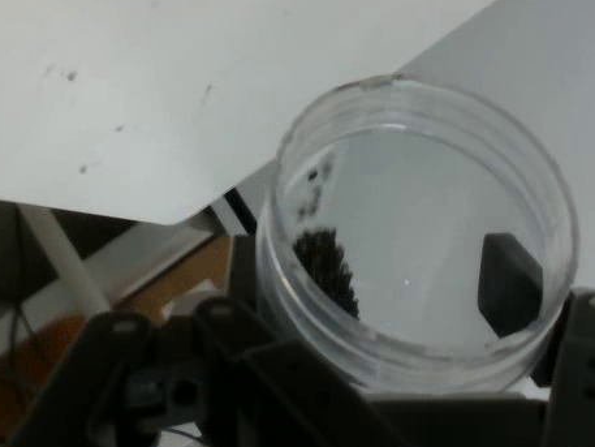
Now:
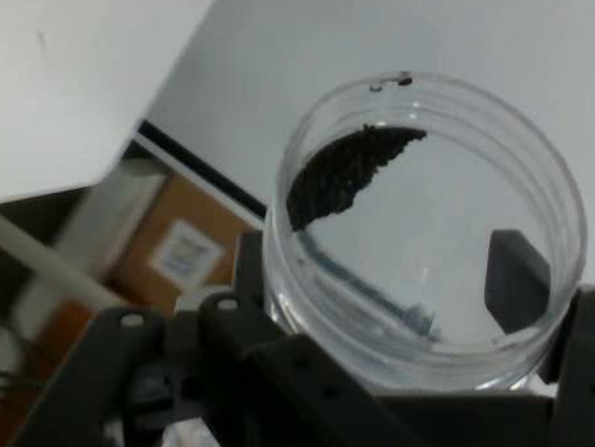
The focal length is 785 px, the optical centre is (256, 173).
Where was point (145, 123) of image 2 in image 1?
[233, 190]
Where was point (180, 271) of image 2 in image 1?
hidden
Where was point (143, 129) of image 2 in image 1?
[228, 194]
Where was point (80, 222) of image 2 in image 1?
[122, 246]
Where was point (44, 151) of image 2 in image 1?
[152, 185]
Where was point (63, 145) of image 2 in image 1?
[168, 185]
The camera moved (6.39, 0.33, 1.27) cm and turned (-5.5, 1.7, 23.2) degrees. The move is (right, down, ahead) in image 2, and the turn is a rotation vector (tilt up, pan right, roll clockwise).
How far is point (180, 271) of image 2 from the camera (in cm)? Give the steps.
In image 1: hidden, so can't triangulate
Estimated depth ≈ 131.9 cm
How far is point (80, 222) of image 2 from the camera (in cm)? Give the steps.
In image 1: (122, 246)
Lens distortion: small
Without the rotation = (122, 246) rotated by (5.5, -1.7, -23.2) degrees = (124, 224)
Parallax in x = 124 - 80 = 44 px
Pixels from centre = 124 - 256 = -132 px
Depth = (focal length * move right - pixels from centre * move ahead) / parallax = (785 * 6.39 - (-132) * 1.27) / 44 = (5016.15 - (-167.64)) / 44 = 5183.79 / 44 = 117.8 cm
